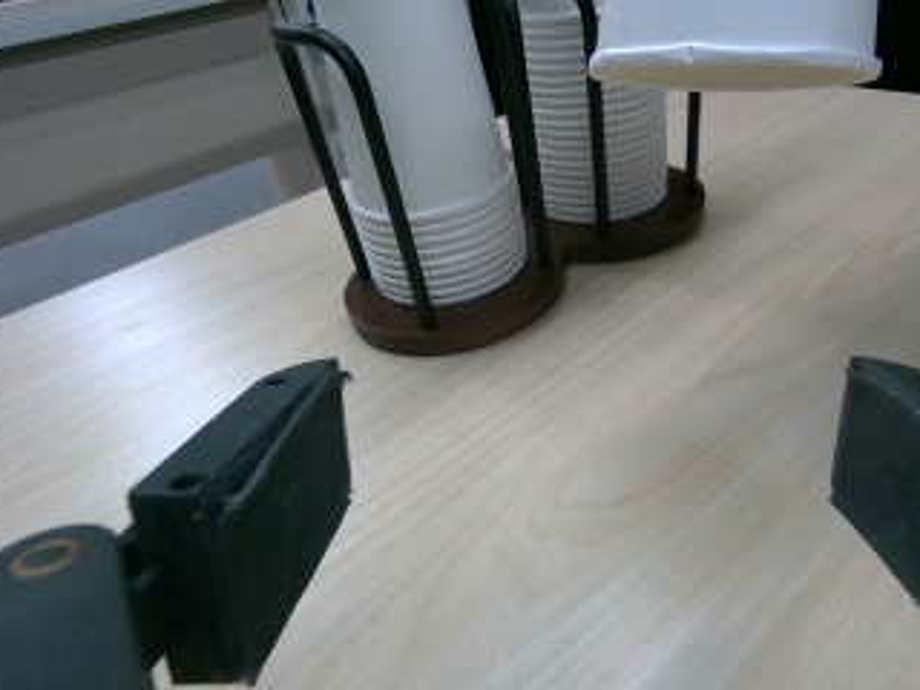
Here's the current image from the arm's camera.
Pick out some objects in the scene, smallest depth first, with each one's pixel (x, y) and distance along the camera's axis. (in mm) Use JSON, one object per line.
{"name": "white paper cup", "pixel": [694, 44], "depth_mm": 143}
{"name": "white paper cup", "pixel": [421, 61], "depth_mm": 223}
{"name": "white paper cup", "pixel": [432, 245], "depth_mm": 255}
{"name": "cup holder rack", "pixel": [424, 329], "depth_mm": 262}
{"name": "white paper cup", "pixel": [467, 263], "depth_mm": 264}
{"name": "white paper cup", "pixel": [444, 291], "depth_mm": 268}
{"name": "white paper cup", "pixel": [530, 33], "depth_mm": 274}
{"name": "white paper cup", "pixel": [570, 76], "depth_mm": 277}
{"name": "white paper cup", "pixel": [530, 44], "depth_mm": 277}
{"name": "white paper cup", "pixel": [539, 67], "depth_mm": 281}
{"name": "white paper cup", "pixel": [613, 102], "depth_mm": 284}
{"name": "white paper cup", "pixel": [573, 113], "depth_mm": 287}
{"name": "white paper cup", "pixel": [553, 133], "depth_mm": 297}
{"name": "white paper cup", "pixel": [570, 150], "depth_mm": 298}
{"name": "white paper cup", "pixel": [619, 162], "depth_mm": 302}
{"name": "white paper cup", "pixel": [622, 188], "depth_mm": 310}
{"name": "white paper cup", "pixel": [573, 202], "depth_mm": 315}

